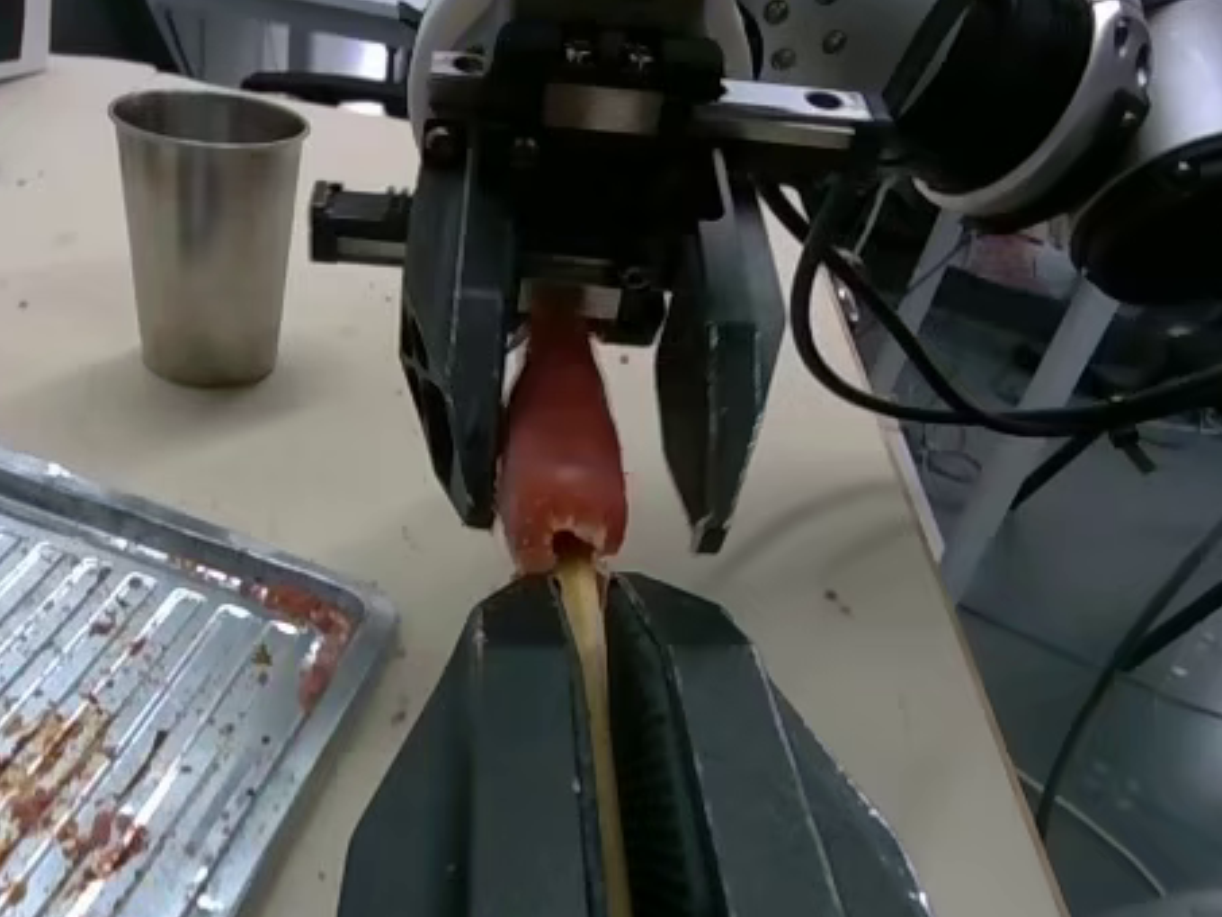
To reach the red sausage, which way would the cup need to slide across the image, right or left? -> right
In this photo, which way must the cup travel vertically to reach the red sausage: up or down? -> down
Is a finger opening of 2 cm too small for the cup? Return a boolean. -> true
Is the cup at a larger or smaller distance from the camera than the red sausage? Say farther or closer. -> farther
